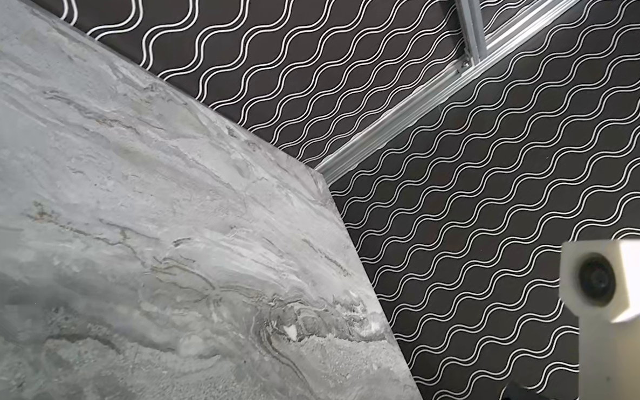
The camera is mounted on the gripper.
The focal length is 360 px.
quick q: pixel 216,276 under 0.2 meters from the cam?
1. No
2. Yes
1. No
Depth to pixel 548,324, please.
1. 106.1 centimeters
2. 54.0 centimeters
2. 54.0 centimeters
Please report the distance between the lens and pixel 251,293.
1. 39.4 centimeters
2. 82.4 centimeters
1. 39.4 centimeters
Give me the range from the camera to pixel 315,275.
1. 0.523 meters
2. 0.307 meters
1. 0.523 meters
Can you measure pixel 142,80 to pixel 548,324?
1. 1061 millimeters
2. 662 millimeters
2. 662 millimeters
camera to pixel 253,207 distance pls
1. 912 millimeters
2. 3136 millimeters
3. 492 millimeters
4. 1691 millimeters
3. 492 millimeters
